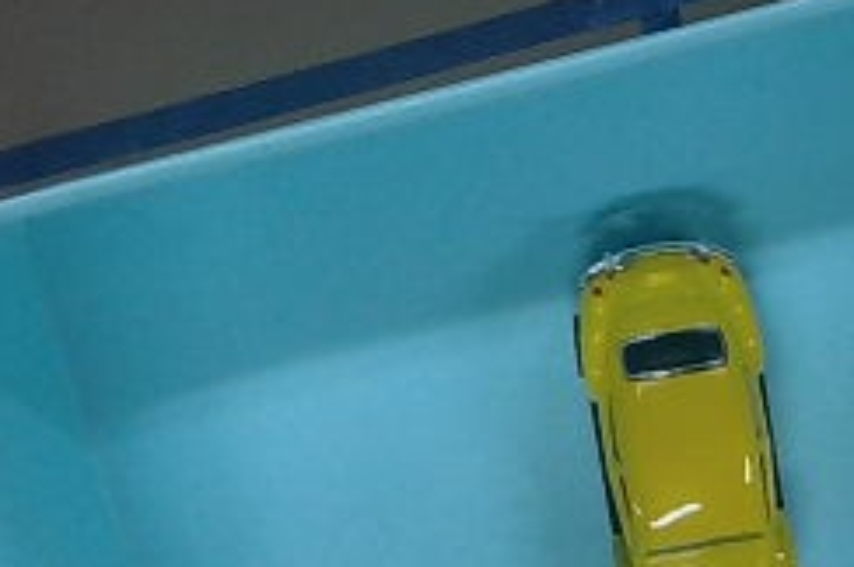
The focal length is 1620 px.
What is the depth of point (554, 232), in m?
0.425
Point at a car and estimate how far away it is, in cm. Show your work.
Pixel: (666, 337)
Endpoints: (600, 463), (772, 432)
Size in pixels = √((772 − 600)² + (463 − 432)²) = 175 px
True size ≈ 4.4 cm
Distance = focal length × true size ÷ size in pixels = 1620 × 4.4 ÷ 175 = 40.7 cm
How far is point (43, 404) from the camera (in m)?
0.415
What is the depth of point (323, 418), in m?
0.431
